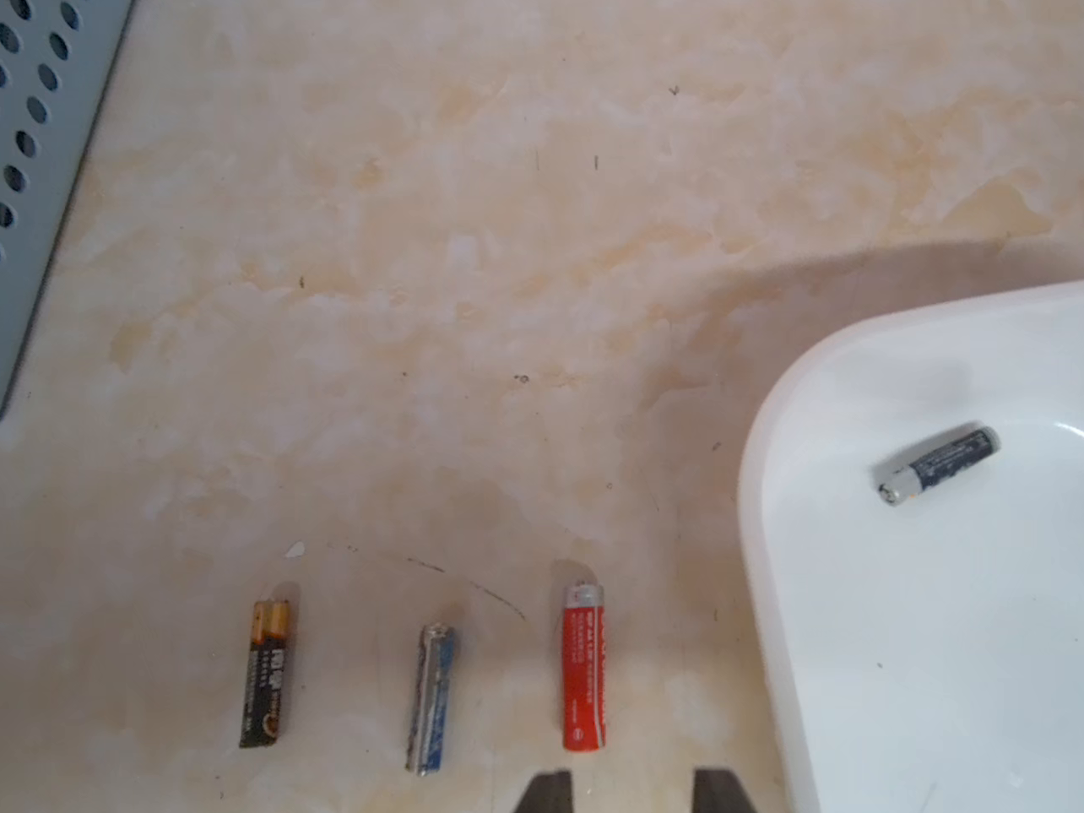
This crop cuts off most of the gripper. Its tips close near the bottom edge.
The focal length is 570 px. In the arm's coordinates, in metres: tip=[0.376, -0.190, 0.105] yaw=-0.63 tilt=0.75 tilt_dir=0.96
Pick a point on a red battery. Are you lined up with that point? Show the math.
Red battery: pixel (582, 607)
Where the gripper would land if it went straight down: (628, 731)
Error right in the image ≈ -0.015 m
Error up in the image ≈ 0.036 m
Image right, in the arm's axes = (cos(yaw), sin(yaw)) = (cos(-0.63), sin(-0.63)) = (0.808, -0.589)
Image up, in the arm's axes = (-sin(yaw), cos(yaw)) = (0.589, 0.808)
Move = error right * image right + error up * image up = -0.015 * (0.808, -0.589) + 0.036 * (0.589, 0.808) = (0.009, 0.038) m
New position = tip + move = (0.376, -0.190) + (0.009, 0.038) = (0.385, -0.152) m
Length of the move = sqrt(0.009^2 + 0.038^2) = 0.039 m
Lined up (within 0.02 m)? 0.039 >= 0.02, so no
